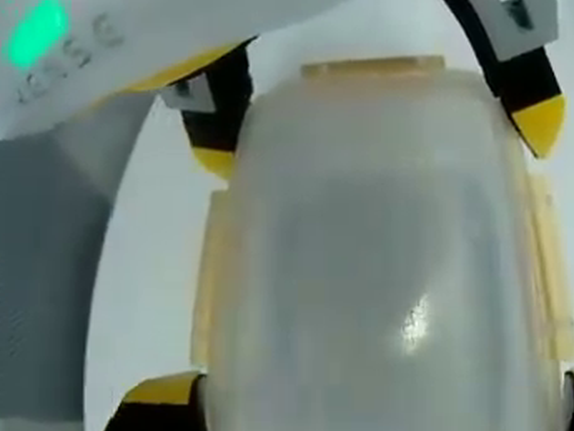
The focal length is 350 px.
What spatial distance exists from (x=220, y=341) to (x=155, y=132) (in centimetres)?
21.4

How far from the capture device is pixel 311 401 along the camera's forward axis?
3.59 inches

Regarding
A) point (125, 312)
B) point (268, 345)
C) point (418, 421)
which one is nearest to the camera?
point (418, 421)

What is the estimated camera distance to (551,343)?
0.248 feet

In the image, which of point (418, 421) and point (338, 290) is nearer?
point (418, 421)

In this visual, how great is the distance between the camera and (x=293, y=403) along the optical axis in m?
0.093

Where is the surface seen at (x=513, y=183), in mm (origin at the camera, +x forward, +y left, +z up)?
(94, -71, 10)

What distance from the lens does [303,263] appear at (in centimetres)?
10.8

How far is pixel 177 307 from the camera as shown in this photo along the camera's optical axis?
0.200m

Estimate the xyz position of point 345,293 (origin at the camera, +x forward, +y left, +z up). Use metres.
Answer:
(0.101, -0.017, -0.023)

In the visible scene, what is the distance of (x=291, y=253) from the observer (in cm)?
11.0

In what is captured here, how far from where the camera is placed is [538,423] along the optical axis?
0.224 ft

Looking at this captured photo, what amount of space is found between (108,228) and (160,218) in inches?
2.08

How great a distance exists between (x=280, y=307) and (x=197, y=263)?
0.114 m

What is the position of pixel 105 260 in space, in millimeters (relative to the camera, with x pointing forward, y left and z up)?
(233, 136, -32)

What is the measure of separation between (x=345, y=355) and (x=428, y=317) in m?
0.026

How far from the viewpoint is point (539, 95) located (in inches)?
3.17

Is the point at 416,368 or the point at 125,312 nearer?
the point at 416,368

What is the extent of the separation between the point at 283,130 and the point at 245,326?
0.068 m

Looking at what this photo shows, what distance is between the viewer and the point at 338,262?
105 mm

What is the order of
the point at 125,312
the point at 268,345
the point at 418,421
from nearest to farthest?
the point at 418,421 < the point at 268,345 < the point at 125,312

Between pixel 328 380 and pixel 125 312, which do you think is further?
pixel 125 312

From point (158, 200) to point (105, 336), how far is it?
0.102m
